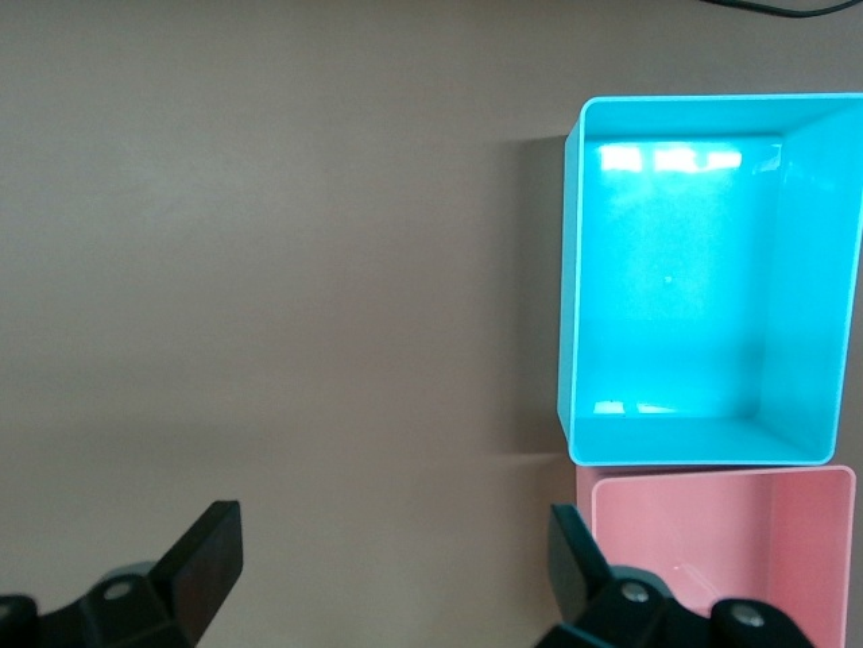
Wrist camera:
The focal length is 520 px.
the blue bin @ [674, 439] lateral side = right
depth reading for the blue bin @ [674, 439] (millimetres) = 518
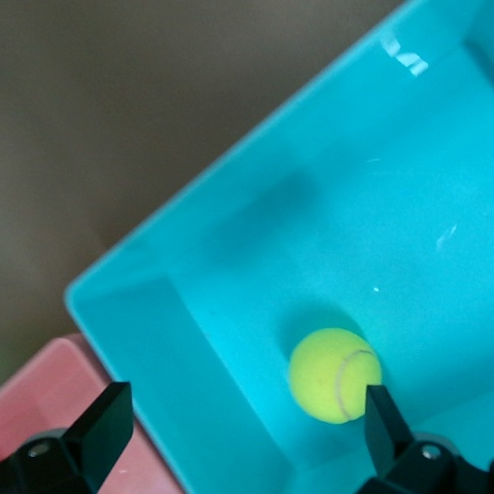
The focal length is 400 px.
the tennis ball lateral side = right
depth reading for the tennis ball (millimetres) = 265
